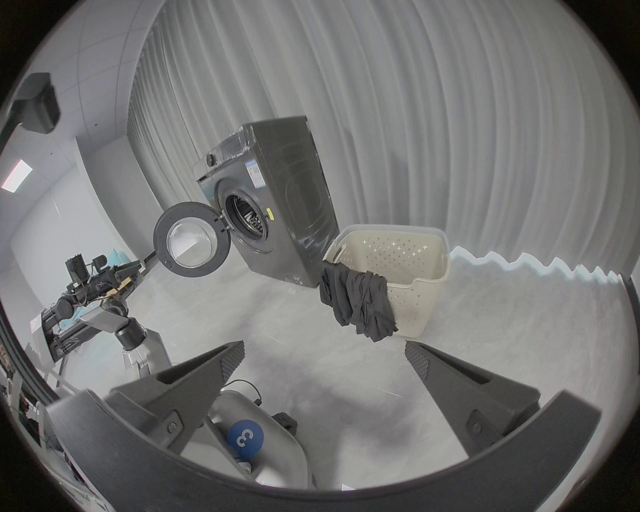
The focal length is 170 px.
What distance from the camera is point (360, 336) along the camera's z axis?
2.207ft

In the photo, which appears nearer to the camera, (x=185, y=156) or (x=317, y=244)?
(x=317, y=244)

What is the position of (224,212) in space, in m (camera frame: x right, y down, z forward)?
(-0.571, -0.256, 0.927)

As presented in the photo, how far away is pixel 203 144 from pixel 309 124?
3.627 ft

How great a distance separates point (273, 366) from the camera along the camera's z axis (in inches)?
26.10

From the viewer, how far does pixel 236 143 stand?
0.535 metres

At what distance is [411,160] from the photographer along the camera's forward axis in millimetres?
636

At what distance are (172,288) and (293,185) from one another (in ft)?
6.088

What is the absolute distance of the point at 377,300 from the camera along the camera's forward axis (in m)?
0.455

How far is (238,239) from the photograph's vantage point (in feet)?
3.390

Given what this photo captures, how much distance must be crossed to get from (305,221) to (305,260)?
19.4cm

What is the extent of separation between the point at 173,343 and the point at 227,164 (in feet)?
3.991

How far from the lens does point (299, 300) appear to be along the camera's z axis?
93.4 centimetres

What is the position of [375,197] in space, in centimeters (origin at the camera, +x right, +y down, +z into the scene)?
(29.1, -31.3, 87.4)

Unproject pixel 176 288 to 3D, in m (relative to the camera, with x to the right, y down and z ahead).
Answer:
(-1.532, 0.354, 1.491)

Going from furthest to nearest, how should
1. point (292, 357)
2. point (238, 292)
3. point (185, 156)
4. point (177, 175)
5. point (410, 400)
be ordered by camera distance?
1. point (177, 175)
2. point (185, 156)
3. point (238, 292)
4. point (292, 357)
5. point (410, 400)

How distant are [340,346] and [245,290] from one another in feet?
2.595

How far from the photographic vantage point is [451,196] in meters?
0.632

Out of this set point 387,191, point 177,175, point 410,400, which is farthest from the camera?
point 177,175

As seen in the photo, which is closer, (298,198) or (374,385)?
(374,385)

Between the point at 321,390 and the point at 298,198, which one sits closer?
the point at 321,390

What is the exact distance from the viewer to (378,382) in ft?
1.660

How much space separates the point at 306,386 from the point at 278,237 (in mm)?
649
